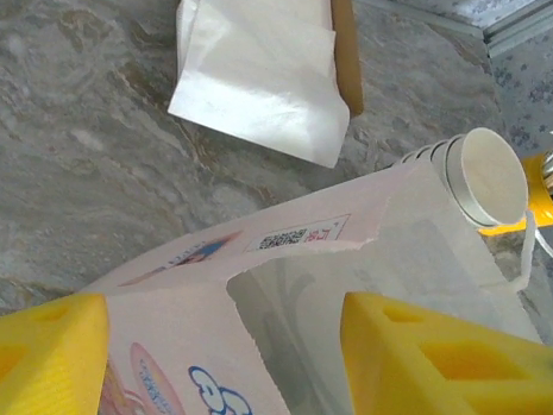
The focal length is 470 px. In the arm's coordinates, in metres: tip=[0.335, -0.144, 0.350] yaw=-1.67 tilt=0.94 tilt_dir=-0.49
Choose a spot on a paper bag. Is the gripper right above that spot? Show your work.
Paper bag: at (226, 315)
Going straight down, the gripper lands at: (33, 335)
Error right in the image ≈ 0.026 m
Error up in the image ≈ 0.004 m
Image right, in the arm's axes = (cos(yaw), sin(yaw)) = (cos(-1.67), sin(-1.67)) = (-0.099, -0.995)
Image up, in the arm's axes = (-sin(yaw), cos(yaw)) = (0.995, -0.099)
Move = error right × image right + error up × image up = 0.026 × (-0.099, -0.995) + 0.004 × (0.995, -0.099) = (0.001, -0.026) m
Target = tip + move = (0.335, -0.144) + (0.001, -0.026) = (0.336, -0.170) m
Distance to move = √(0.001² + (-0.026)²) = 0.026 m
Lined up (within 0.02 m)? 0.026 ≥ 0.02, so no
